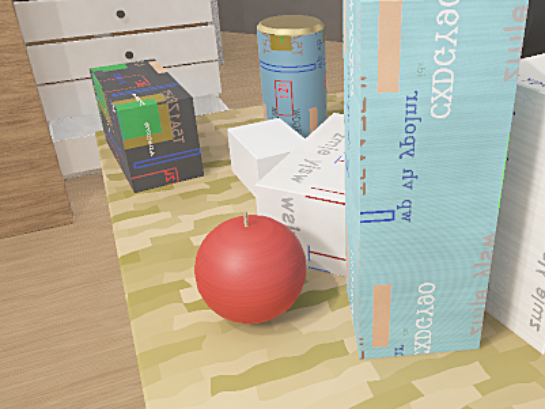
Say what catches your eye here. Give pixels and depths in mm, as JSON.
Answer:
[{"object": "can", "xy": [294, 71], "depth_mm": 564}]

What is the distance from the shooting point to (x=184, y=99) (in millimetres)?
528

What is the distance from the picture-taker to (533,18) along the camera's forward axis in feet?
1.37

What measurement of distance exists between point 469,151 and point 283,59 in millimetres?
313

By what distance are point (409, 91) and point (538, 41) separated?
0.768ft

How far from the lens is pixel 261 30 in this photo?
22.11 inches

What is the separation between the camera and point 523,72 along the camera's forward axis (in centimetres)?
31.0

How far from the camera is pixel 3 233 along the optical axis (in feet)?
6.66

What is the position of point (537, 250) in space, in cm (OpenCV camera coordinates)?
(15.0, 2.6, 31.8)

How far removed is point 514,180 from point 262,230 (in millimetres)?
152

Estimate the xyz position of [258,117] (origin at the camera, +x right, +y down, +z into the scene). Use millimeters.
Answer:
(-14, -100, 688)

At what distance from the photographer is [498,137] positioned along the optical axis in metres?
0.28

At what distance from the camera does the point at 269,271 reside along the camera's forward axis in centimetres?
35.2

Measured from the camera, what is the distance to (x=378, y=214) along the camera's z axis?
298 millimetres
